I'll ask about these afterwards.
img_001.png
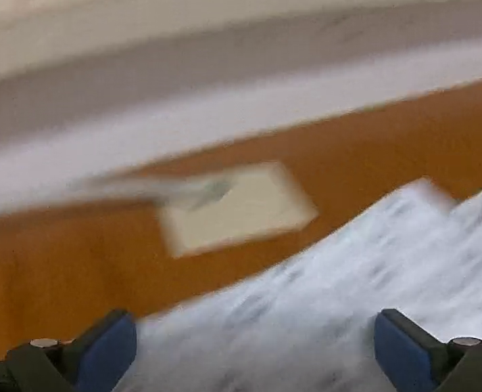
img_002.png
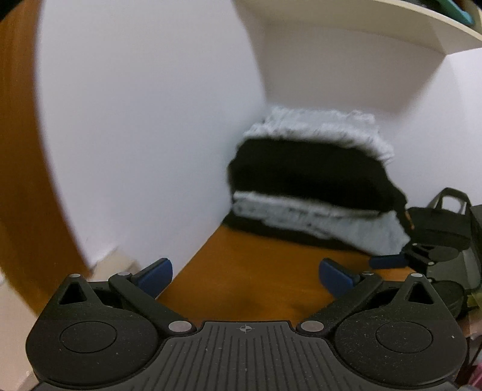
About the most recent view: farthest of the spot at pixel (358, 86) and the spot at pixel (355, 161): The spot at pixel (358, 86)
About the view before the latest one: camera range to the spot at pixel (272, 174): 276 millimeters
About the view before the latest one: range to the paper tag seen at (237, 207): 253 millimeters
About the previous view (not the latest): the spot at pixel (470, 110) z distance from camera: 341 millimeters
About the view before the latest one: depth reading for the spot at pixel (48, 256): 226 millimeters
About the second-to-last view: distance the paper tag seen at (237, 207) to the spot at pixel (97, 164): 85 millimeters
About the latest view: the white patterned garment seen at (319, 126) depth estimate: 348 millimeters
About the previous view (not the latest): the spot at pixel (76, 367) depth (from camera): 106 millimeters
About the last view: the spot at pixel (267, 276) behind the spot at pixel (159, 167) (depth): 61 millimeters
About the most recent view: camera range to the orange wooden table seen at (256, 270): 331 millimeters
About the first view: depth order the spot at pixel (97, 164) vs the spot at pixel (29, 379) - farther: The spot at pixel (97, 164)
